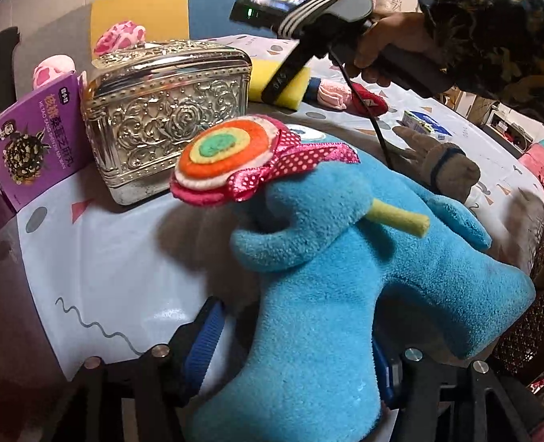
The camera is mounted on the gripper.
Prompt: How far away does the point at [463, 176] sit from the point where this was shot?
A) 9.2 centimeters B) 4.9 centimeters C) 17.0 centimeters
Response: C

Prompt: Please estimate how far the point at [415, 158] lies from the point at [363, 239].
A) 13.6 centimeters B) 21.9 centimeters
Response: B

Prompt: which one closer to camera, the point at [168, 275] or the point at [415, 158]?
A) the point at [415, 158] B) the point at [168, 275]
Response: B

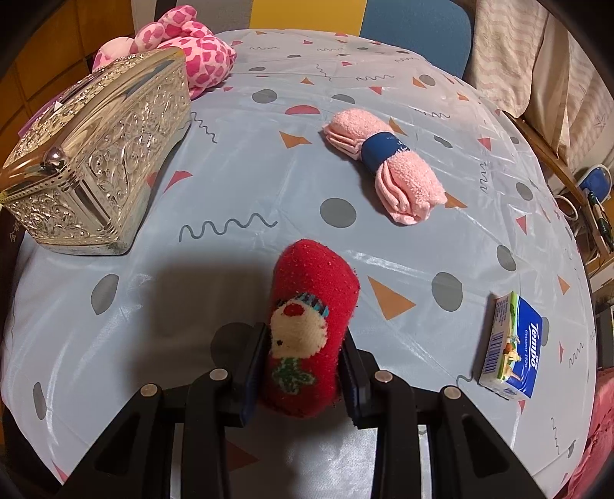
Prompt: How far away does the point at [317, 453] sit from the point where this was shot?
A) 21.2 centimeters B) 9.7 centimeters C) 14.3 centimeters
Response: B

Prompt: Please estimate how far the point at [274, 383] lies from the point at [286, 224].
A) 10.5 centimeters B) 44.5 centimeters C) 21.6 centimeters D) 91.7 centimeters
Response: A

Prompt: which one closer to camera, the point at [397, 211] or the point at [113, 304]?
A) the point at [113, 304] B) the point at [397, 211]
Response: A

